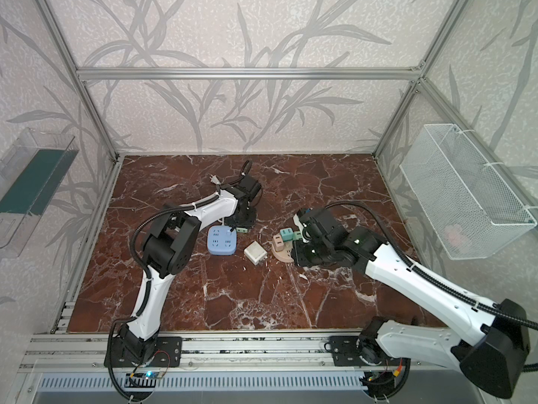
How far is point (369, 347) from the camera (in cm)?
65.2
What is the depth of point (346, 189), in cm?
111.7
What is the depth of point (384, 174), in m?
1.232
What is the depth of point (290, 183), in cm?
114.1
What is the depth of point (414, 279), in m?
0.473
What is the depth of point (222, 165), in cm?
120.9
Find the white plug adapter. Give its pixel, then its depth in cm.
(255, 251), 91.5 cm
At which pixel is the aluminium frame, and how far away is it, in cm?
(174, 352), 74.4 cm
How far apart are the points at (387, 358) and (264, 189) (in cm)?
64.9
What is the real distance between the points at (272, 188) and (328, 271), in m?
0.374
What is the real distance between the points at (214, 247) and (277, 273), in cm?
22.3
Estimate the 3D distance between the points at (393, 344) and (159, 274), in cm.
52.8
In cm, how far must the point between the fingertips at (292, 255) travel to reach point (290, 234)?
12.0
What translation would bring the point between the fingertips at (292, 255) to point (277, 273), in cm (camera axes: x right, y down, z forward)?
-2.5, 9.0, 10.7
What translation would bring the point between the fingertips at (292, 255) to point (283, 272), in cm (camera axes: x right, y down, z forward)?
-0.6, 8.6, 11.3
